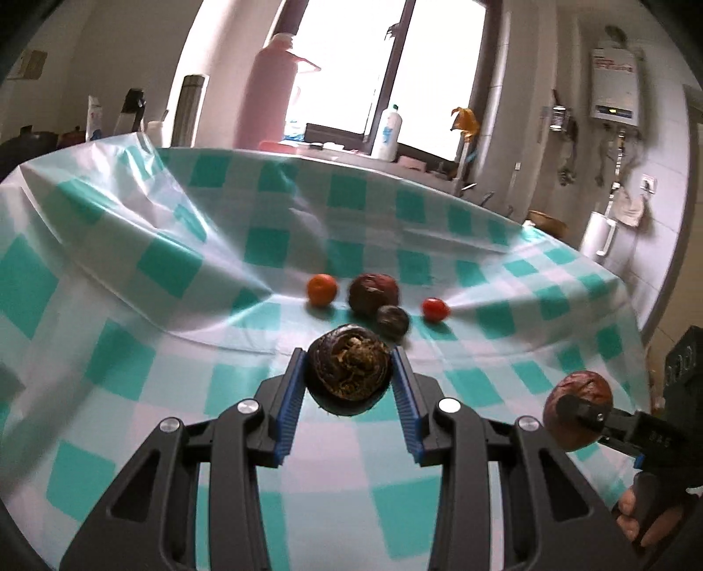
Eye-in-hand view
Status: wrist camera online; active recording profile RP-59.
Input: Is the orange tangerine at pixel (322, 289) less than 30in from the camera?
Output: Yes.
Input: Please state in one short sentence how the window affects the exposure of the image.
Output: The window is overexposed and appears almost entirely white.
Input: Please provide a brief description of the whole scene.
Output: A black gripper holds a dark, round, wrinkled object above a green-and-white checked cloth, on which several small round items rest. A second gripper at the right holds a reddish-brown round object, with part of a hand visible beneath it. Behind the cloth are bottles and other household items near a bright window, and a white wall-mounted unit hangs at the upper right.
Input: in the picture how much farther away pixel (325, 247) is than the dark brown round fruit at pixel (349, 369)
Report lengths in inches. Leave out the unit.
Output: 11.0
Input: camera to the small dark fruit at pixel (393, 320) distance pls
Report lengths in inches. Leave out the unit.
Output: 11.7
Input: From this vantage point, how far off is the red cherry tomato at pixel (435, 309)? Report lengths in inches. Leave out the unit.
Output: 13.9
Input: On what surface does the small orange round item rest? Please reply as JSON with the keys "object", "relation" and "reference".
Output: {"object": "small orange round item", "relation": "on", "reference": "checked cloth"}
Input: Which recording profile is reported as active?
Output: RP-59
